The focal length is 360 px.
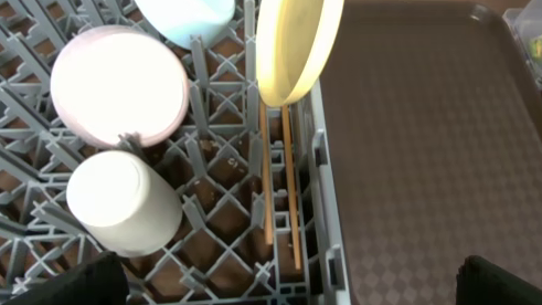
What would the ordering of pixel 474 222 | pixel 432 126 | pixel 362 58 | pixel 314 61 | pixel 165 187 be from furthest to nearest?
pixel 362 58
pixel 432 126
pixel 474 222
pixel 165 187
pixel 314 61

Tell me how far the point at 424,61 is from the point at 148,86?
13.74 inches

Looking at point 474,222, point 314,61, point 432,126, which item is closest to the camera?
point 314,61

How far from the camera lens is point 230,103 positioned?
0.40 meters

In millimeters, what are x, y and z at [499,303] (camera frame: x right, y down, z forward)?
(50, 33, 75)

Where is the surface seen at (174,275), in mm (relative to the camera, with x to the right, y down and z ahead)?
(-88, 113, 337)

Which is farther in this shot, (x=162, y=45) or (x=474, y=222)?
(x=474, y=222)

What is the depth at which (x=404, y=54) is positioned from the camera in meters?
0.47

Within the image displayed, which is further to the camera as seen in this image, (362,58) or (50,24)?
(362,58)

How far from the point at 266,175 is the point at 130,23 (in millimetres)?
262

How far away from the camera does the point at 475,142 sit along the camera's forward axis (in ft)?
1.37

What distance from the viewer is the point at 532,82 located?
0.45 metres

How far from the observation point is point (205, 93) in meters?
0.41

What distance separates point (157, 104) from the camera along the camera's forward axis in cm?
32.5

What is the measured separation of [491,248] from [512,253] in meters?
0.02

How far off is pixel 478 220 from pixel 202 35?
0.36 m

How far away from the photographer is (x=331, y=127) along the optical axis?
1.361ft

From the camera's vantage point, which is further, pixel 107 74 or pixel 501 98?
pixel 501 98

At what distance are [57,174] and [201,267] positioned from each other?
0.547ft

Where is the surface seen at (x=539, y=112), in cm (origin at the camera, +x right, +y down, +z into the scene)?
(34.0, -5.1, 43.1)

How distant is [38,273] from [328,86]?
1.150 ft

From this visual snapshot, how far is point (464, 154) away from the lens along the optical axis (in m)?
0.41

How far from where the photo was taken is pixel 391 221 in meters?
0.37
